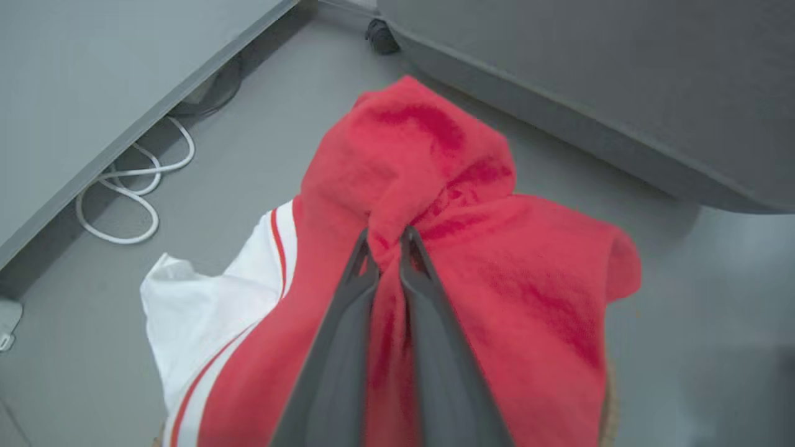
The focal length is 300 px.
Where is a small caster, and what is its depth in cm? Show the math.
Position in the image: (385, 45)
Opposite edges: (370, 21), (389, 53)
Apparent size = sqrt((389 - 370)^2 + (53 - 21)^2) = 37 px
Real size: about 6.9 cm
Depth = focal length * real size / apparent size = 300 * 6.9 / 37 = 55.9 cm
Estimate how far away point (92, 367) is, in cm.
34.5
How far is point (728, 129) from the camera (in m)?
0.25
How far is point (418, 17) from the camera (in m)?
0.36
